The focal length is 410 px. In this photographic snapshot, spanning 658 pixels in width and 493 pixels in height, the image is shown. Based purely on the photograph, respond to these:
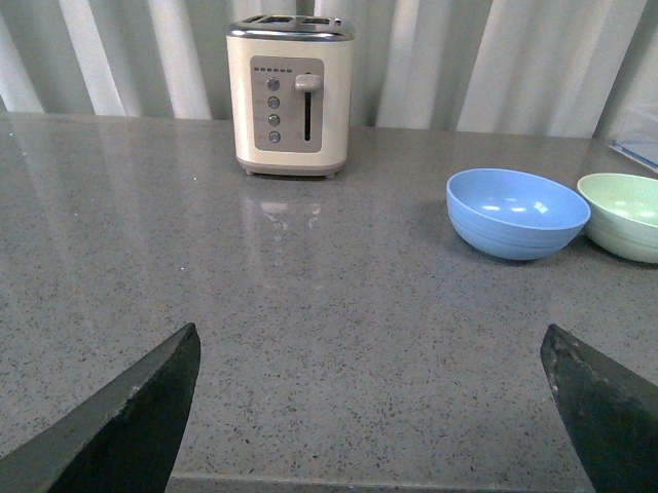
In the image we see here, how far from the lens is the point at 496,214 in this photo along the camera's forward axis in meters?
0.45

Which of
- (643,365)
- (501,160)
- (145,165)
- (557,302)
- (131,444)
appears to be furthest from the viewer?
(501,160)

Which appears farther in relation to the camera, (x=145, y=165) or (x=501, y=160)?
(x=501, y=160)

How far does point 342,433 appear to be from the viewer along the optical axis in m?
0.24

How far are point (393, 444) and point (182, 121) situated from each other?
0.75m

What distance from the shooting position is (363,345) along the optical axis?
298 mm

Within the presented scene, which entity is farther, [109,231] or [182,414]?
[109,231]

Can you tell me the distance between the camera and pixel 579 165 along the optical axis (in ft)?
2.16

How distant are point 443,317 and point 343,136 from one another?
0.29 meters

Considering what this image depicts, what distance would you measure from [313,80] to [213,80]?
386 millimetres

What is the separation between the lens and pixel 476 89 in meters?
0.74

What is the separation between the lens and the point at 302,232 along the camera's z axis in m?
0.44

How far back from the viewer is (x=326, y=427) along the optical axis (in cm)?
23.9

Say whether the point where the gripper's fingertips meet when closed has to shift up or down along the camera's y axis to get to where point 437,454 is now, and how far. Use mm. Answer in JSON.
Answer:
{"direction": "down", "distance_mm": 91}

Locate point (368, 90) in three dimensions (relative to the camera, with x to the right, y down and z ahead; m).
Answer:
(0.075, -0.303, 0.767)

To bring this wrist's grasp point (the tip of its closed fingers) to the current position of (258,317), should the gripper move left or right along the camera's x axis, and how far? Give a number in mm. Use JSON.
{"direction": "left", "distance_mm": 64}

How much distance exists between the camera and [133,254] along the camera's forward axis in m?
0.39

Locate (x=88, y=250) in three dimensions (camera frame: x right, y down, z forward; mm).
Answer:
(-234, -2, 397)

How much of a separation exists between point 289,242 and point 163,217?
5.98 inches

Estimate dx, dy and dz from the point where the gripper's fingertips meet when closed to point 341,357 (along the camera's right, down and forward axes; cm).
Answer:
(0.0, 5.2, 18.6)

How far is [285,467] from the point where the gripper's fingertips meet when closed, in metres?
0.15

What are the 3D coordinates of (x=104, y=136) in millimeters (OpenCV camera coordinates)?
(-390, -203, 707)

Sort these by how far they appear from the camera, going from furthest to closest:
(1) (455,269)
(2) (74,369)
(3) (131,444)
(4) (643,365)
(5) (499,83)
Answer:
1. (5) (499,83)
2. (1) (455,269)
3. (4) (643,365)
4. (2) (74,369)
5. (3) (131,444)

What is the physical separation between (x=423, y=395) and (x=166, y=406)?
210 millimetres

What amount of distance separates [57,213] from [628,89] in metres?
0.94

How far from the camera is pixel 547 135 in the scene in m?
0.80

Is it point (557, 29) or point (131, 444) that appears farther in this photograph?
point (557, 29)
